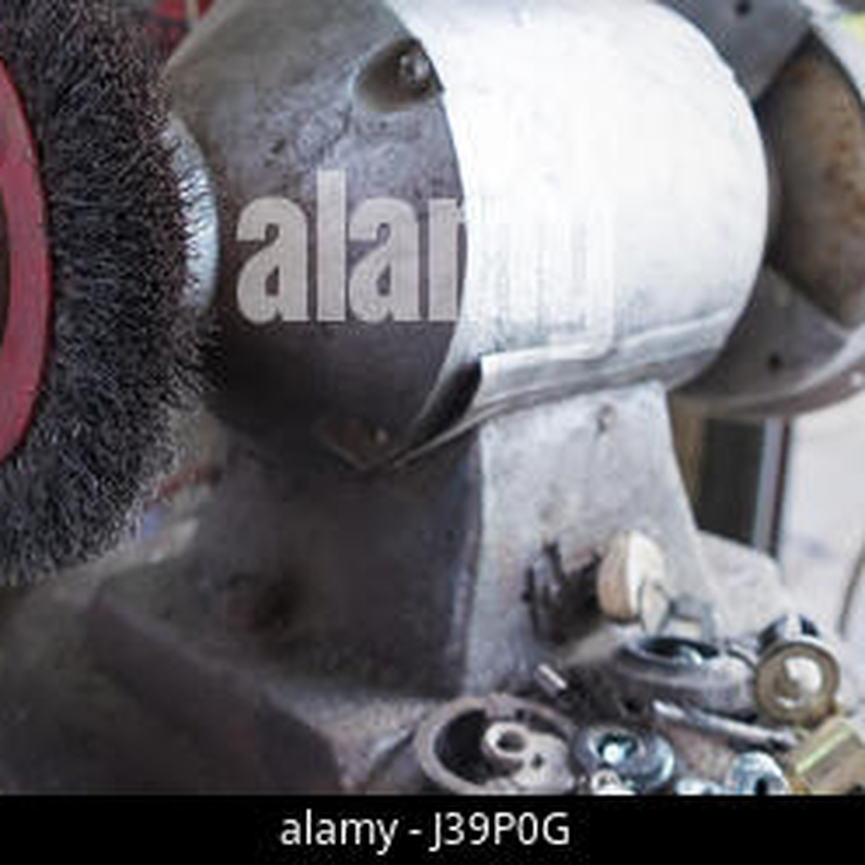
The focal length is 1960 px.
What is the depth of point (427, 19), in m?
0.57
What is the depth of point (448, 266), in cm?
55.8
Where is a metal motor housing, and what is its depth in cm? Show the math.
Location: (493, 148)
Endpoints: (207, 176), (765, 217)
Apparent size = √((765 - 207)² + (217 - 176)²) = 560 px
True size ≈ 16.7 cm
Depth = focal length × true size / apparent size = 1960 × 16.7 / 560 = 58.5 cm
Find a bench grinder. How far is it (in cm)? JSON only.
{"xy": [343, 322], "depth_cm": 57.4}
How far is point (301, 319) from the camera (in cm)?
57.6
